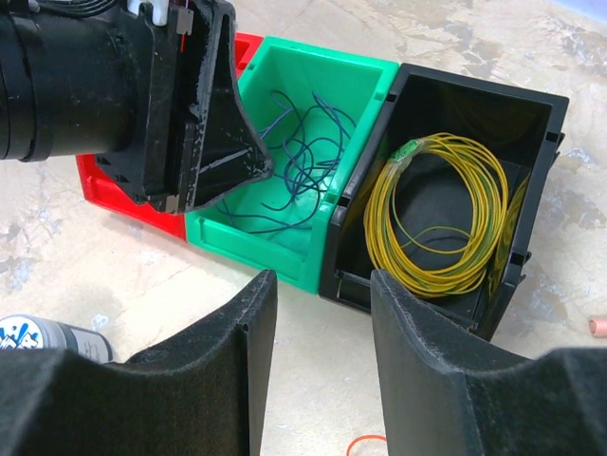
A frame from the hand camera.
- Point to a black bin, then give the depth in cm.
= (450, 95), 30.2 cm
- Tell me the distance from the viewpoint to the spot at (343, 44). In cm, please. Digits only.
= 43.8
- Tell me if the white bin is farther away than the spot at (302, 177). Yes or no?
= no white bin in view
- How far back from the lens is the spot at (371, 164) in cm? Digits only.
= 28.3
